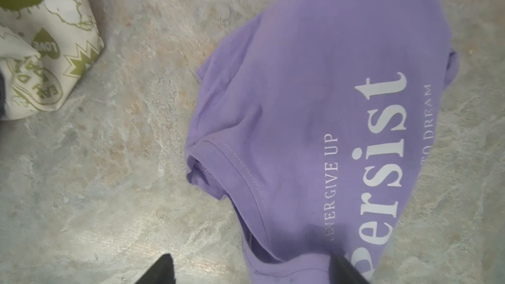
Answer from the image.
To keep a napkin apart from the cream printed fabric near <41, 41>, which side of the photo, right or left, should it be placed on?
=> right
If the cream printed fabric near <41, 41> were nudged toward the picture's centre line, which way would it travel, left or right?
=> right
